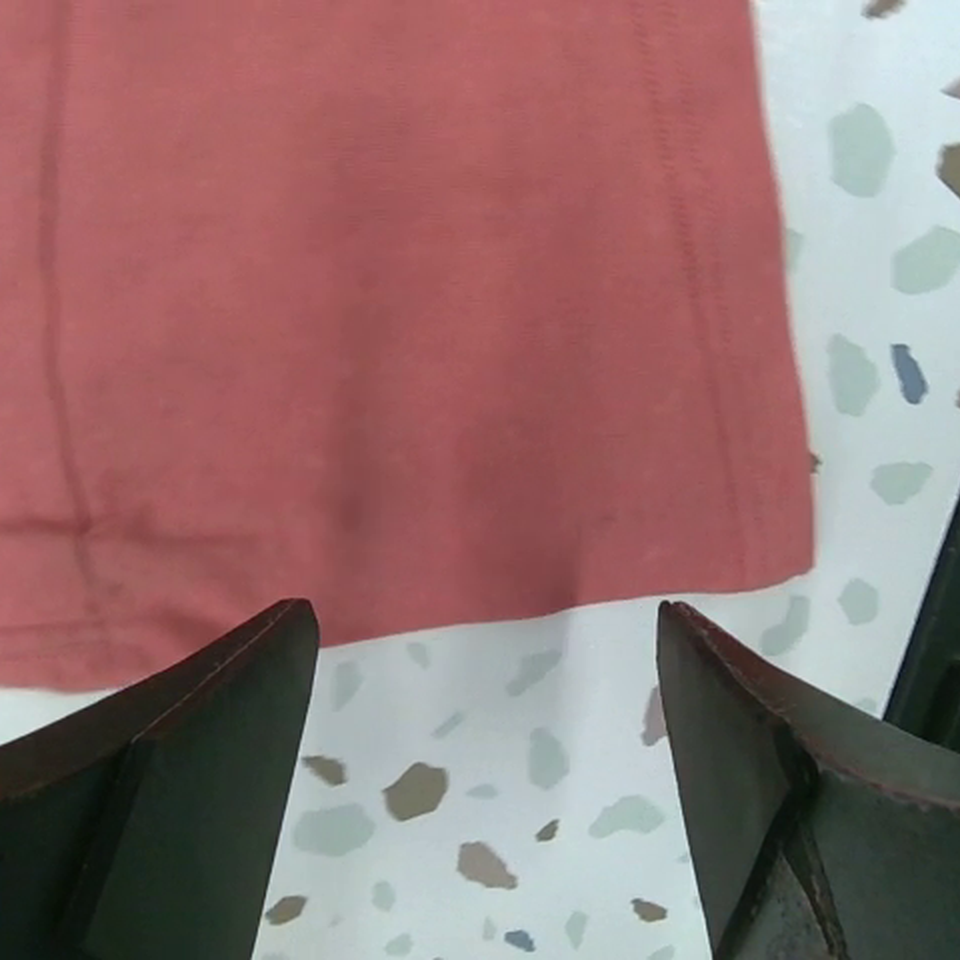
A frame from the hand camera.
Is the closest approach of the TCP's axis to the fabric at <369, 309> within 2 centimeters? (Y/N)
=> N
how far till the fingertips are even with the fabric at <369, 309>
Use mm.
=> Approximately 68 millimeters.
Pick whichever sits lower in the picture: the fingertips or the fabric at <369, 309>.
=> The fingertips.
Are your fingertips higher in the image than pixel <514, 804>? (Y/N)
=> Y.
